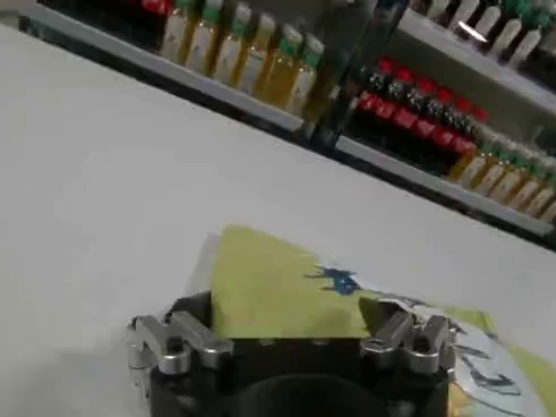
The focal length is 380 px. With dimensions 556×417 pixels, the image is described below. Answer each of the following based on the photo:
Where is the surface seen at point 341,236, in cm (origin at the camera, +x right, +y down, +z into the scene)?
(6.5, 2.9, 38.6)

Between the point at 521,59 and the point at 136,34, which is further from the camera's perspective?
the point at 521,59

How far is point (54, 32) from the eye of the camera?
3.565 ft

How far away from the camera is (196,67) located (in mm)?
993

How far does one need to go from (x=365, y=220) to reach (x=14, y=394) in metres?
0.381

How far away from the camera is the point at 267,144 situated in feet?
1.725

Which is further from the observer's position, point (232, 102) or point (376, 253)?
point (232, 102)

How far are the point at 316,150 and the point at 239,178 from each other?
0.667 meters

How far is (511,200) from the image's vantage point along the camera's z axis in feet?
4.250

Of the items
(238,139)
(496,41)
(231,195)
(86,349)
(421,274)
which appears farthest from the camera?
(496,41)

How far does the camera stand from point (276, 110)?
3.429 ft

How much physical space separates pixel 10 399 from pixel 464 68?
156.1cm

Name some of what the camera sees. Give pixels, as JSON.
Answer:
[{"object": "shirt", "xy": [285, 283]}]

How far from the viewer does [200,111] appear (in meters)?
0.521

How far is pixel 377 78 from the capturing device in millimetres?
1076

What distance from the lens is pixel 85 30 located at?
90.1 cm

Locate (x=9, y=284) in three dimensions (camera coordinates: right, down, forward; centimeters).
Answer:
(-12.9, 3.7, 17.3)

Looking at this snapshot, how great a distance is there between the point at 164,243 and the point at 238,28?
87.6cm
